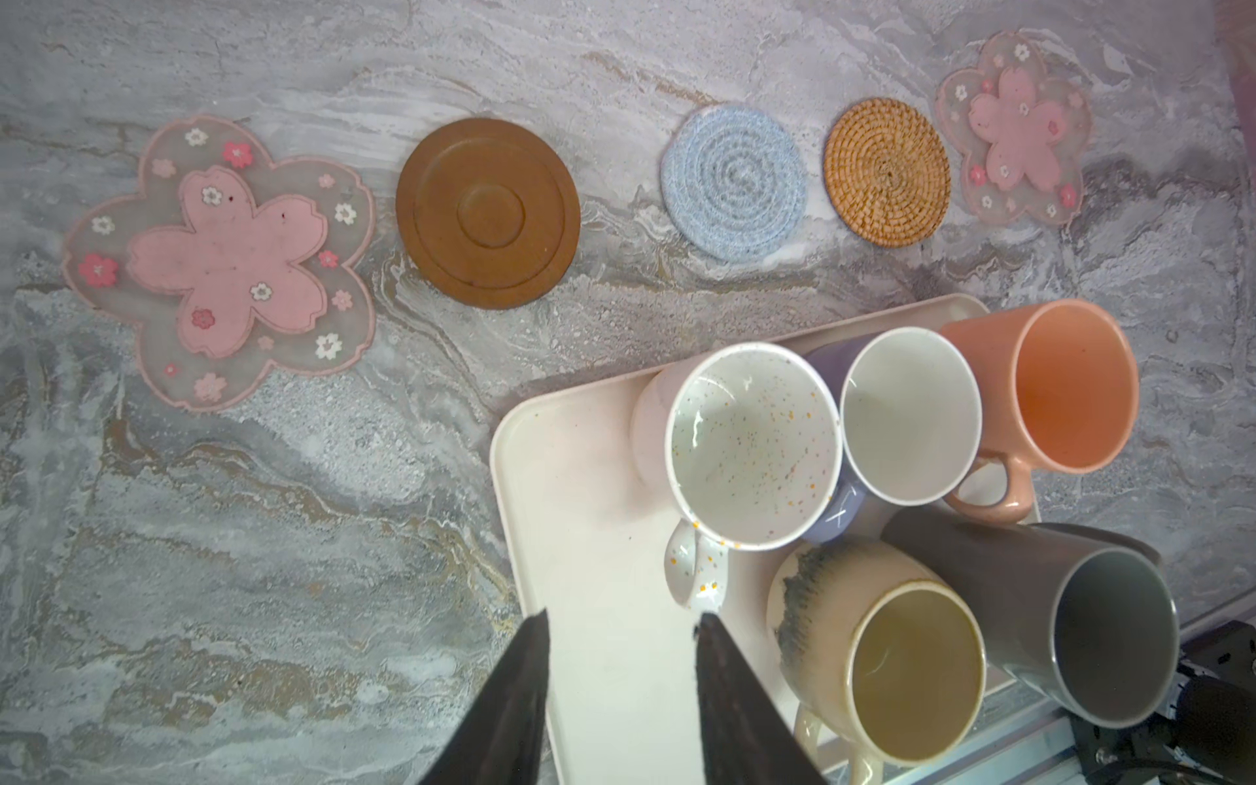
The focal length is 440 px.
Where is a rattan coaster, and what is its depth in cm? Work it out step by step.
Position in the image: (887, 170)
Opposite edges: (862, 101), (910, 244)
Size in pixels = √((910 − 862)² + (244 − 101)²) = 151 px
Physical size ≈ 10.7 cm
Depth = focal length × physical size / size in pixels = 440 × 10.7 / 151 = 31.2 cm
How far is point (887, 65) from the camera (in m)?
0.345
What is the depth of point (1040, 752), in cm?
34.1
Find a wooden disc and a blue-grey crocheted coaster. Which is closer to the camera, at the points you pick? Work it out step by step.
Wooden disc: at (486, 189), depth ≈ 27.3 cm
Blue-grey crocheted coaster: at (734, 178), depth ≈ 30.9 cm
Comparison: 27.3 < 30.9
Answer: wooden disc
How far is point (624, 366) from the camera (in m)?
0.293
